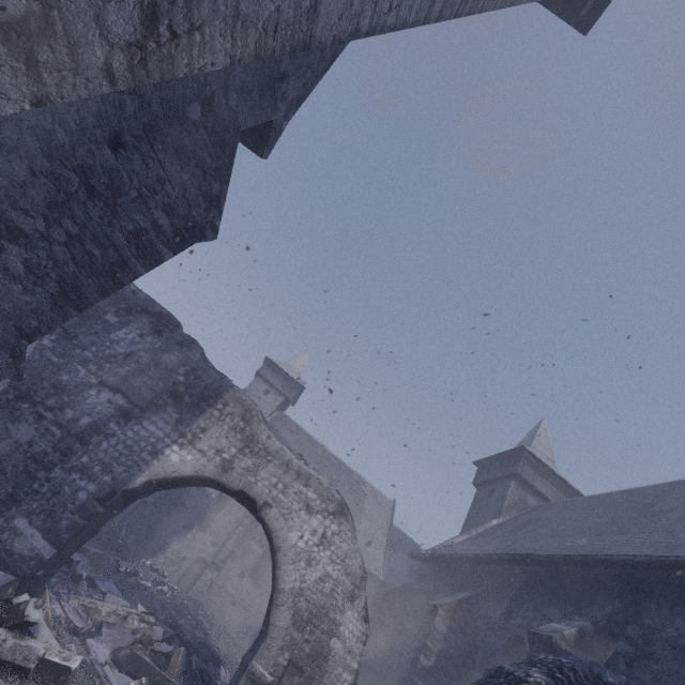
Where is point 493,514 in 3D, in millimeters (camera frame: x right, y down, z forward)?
(7925, 8989, 17922)

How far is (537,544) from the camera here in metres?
11.4

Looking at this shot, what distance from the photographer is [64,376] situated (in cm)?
570

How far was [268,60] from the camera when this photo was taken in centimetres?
495

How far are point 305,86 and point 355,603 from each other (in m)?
8.34

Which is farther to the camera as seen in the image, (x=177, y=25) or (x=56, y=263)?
(x=56, y=263)

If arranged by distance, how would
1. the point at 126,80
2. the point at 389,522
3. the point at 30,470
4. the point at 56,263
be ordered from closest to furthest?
1. the point at 126,80
2. the point at 56,263
3. the point at 30,470
4. the point at 389,522

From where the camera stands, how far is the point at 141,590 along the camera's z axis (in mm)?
10711

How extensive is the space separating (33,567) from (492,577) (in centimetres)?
1227

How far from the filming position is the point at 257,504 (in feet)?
17.7

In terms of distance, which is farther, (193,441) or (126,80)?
(193,441)

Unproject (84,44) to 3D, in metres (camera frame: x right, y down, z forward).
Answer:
(-0.84, -0.97, 1.12)

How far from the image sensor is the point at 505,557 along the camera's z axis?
10.6 meters

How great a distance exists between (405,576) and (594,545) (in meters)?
17.8

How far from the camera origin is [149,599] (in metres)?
9.85

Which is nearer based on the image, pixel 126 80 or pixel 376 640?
pixel 126 80

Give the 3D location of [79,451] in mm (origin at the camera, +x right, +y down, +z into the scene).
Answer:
(-3995, 1652, 5207)

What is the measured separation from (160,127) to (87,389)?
13.9ft

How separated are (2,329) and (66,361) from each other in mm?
2814

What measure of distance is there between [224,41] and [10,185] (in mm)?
3175

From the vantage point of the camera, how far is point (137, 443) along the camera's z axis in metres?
5.43

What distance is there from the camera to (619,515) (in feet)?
37.2

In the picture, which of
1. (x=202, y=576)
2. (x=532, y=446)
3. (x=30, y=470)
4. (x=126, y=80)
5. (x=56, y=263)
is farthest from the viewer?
(x=532, y=446)
